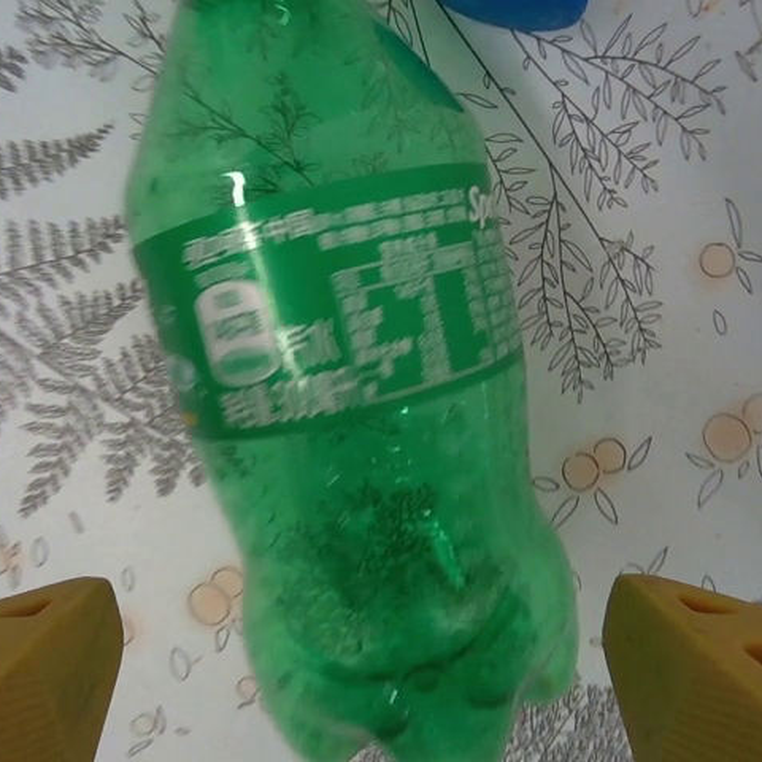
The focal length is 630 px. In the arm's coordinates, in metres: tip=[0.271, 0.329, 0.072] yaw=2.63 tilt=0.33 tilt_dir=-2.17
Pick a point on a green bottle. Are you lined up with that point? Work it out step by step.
Green bottle: at (343, 365)
Spot straight below the gripper: (362, 607)
Offset right in the picture: about -0.002 m
Offset up in the picture: about 0.037 m
Picture right, in the arm's axes = (cos(yaw), sin(yaw)) = (cos(2.63), sin(2.63)) = (-0.872, 0.490)
Picture up, in the arm's axes = (-sin(yaw), cos(yaw)) = (-0.490, -0.872)
Move = offset right * picture right + offset up * picture up = -0.002 * (-0.872, 0.490) + 0.037 * (-0.490, -0.872) = (-0.016, -0.033) m
New position = tip + move = (0.271, 0.329) + (-0.016, -0.033) = (0.255, 0.296) m
Length of the move = sqrt((-0.016)^2 + (-0.033)^2) = 0.037 m
Lined up (within 0.02 m)? 0.037 >= 0.02, so no
